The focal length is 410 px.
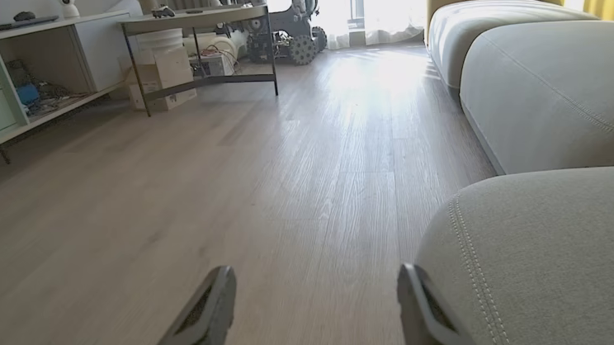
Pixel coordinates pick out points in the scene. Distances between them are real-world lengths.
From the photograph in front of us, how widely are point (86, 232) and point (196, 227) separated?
0.341m

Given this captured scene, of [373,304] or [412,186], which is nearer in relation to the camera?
[373,304]

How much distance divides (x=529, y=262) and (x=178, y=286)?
2.559ft

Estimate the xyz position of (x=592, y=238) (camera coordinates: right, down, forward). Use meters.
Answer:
(0.239, 0.055, 0.333)

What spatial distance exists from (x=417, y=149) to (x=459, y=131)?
246mm

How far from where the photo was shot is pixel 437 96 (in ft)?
6.844

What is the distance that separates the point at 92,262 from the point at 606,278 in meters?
1.106

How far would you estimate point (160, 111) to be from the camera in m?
2.419

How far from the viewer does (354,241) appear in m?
1.009

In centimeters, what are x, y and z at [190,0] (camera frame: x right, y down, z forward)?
(-98.0, -143.5, 359.3)

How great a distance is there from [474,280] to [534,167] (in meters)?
0.567

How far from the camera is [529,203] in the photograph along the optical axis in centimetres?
41.1

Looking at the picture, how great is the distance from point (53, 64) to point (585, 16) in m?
2.418

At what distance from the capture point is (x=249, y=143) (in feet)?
5.785

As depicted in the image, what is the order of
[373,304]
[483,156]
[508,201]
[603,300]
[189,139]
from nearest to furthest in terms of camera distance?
[603,300] < [508,201] < [373,304] < [483,156] < [189,139]

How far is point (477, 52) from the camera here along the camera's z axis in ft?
4.761

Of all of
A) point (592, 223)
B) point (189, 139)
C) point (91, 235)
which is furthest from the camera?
point (189, 139)

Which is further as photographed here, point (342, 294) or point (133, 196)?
point (133, 196)

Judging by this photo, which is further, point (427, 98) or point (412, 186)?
point (427, 98)

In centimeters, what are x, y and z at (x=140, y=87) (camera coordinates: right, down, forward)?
(-91.9, -46.7, 233.1)

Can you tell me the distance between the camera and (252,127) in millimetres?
1959

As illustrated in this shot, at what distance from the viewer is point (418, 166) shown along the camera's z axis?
53.85 inches

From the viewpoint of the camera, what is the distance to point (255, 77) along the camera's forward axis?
248.2cm
